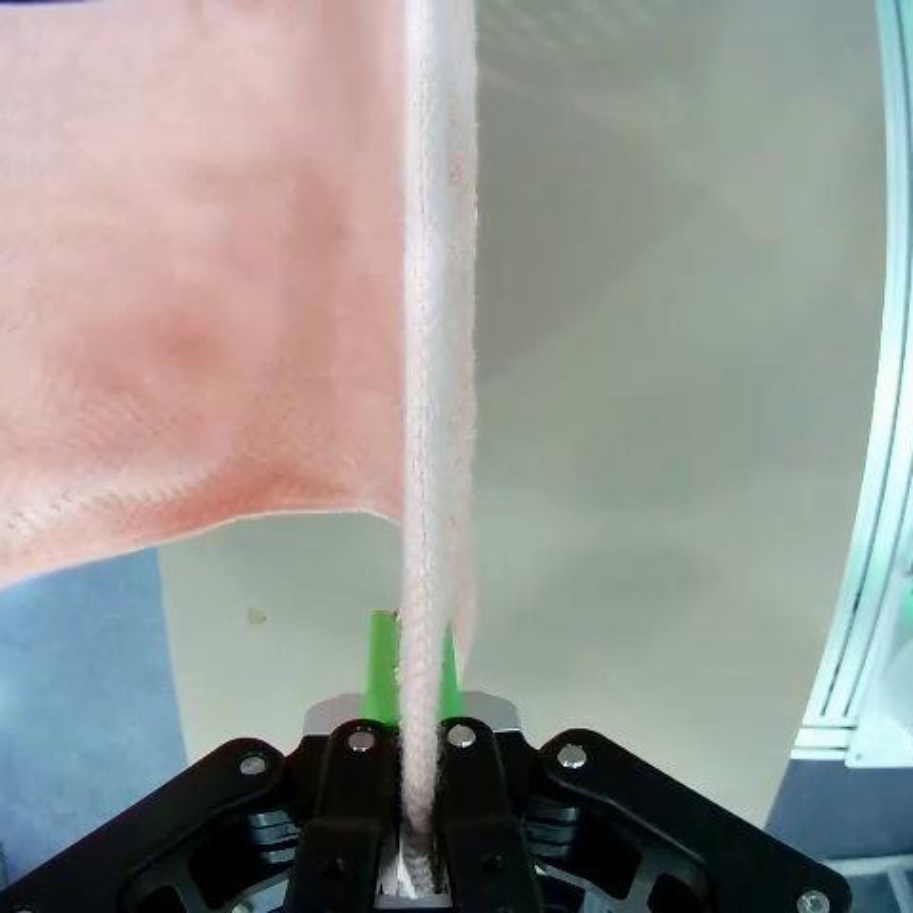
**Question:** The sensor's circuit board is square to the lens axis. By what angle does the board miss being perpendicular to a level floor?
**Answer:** ~73 degrees.

